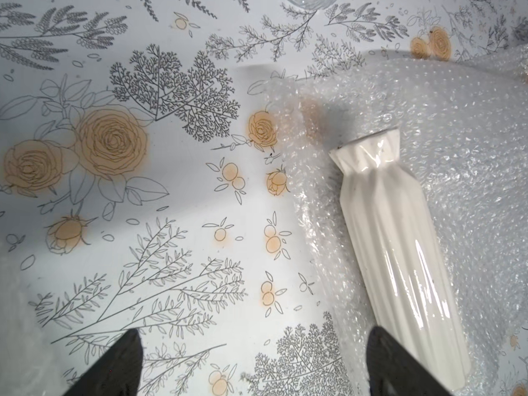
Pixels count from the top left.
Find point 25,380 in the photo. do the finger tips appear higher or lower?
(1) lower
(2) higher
(2) higher
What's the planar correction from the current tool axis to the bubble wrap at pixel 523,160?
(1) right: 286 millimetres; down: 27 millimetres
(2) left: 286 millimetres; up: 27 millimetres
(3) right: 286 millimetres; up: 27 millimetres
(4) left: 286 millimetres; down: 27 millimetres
(1) right: 286 millimetres; down: 27 millimetres
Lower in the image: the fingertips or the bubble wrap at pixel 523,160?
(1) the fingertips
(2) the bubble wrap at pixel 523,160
(1) the fingertips
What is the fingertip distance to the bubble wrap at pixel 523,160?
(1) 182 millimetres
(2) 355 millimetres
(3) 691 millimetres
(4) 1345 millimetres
(2) 355 millimetres
